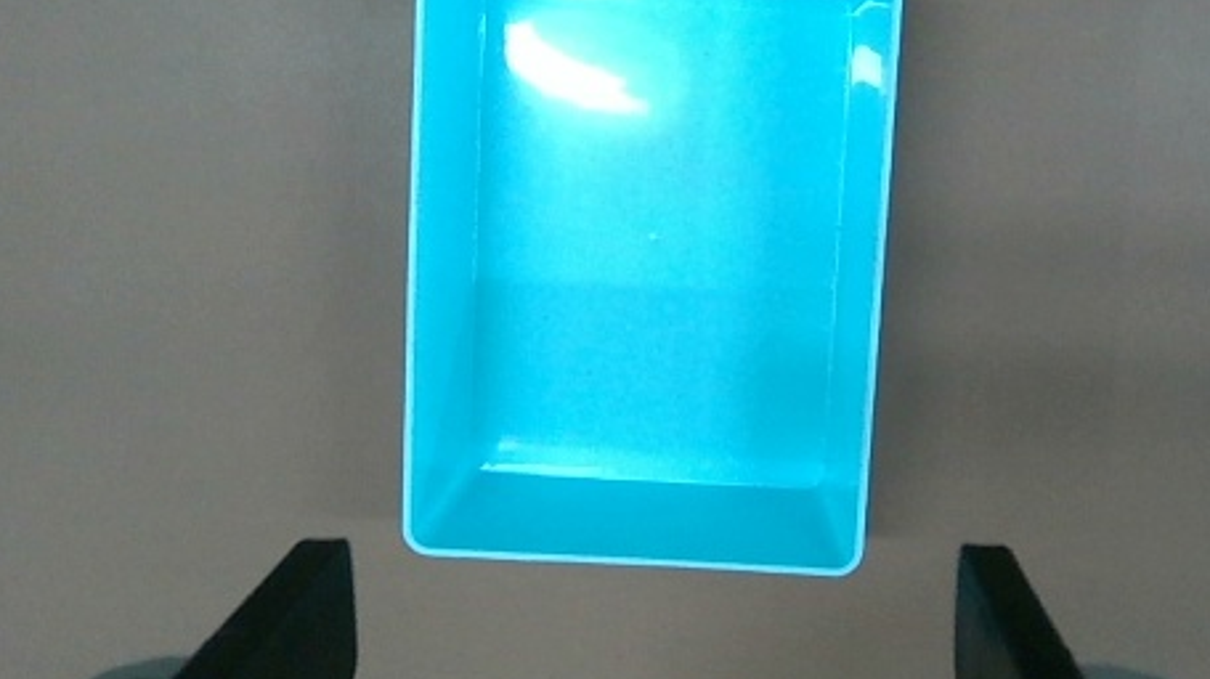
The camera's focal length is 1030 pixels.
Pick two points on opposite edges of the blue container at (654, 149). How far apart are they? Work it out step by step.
Actual size ≈ 24.5 cm
Opposite edges: (409, 242), (881, 265)
Size in pixels = √((881 − 409)² + (265 − 242)²) = 473 px
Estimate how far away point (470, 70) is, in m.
0.593
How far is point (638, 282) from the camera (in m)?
0.625
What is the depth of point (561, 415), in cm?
63.3
